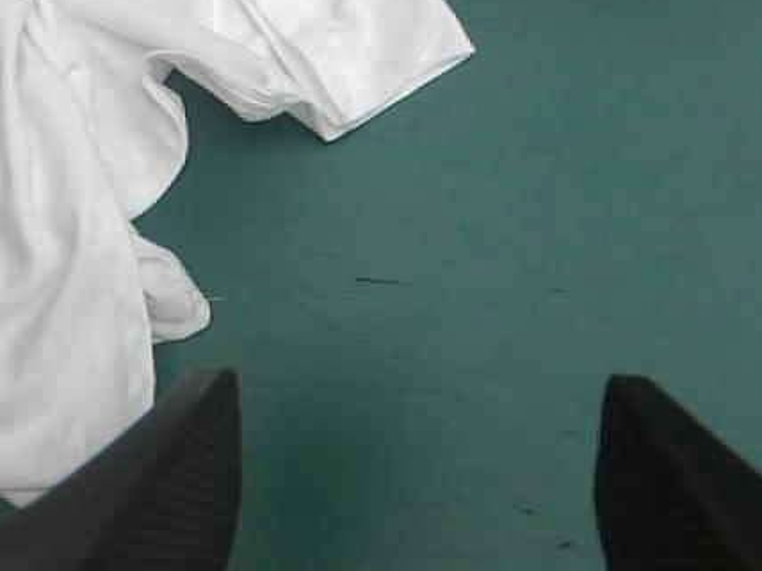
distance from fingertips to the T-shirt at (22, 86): 26 cm
